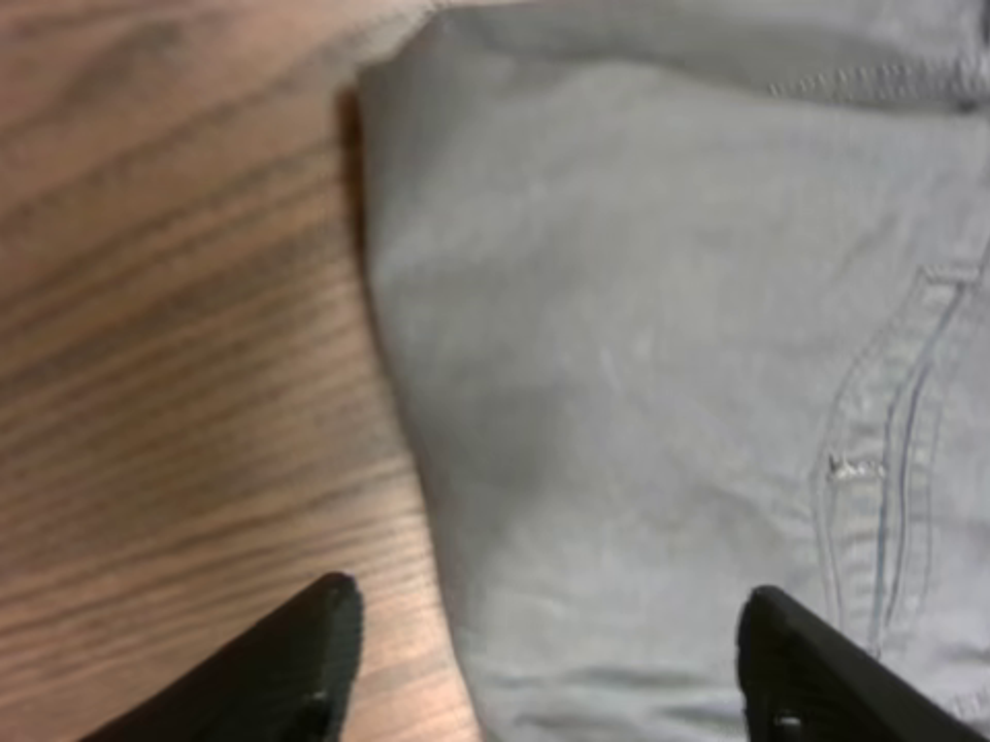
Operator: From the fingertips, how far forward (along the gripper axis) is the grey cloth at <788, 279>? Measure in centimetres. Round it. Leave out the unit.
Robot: 13
